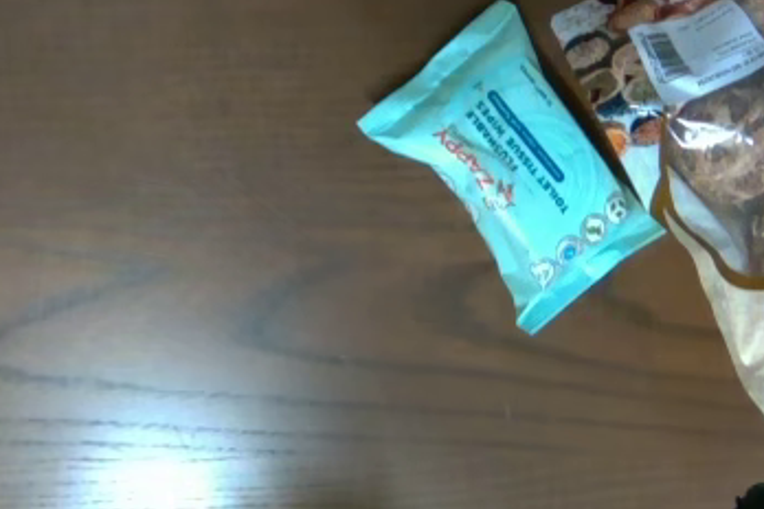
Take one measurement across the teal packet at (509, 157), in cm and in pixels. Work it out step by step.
True size ≈ 12.4 cm
Edge pixels: (431, 59), (604, 275)
Size in pixels = √((604 − 431)² + (275 − 59)²) = 277 px
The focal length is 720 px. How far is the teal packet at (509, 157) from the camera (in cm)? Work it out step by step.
Distance from the camera = focal length × true size / size in pixels = 720 × 12.4 / 277 = 32.2 cm
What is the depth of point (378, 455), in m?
0.361
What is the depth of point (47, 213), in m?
0.345
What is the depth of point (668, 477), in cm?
36.2
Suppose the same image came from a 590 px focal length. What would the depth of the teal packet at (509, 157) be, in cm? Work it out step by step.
Distance from the camera = focal length × true size / size in pixels = 590 × 12.4 / 277 = 26.4 cm
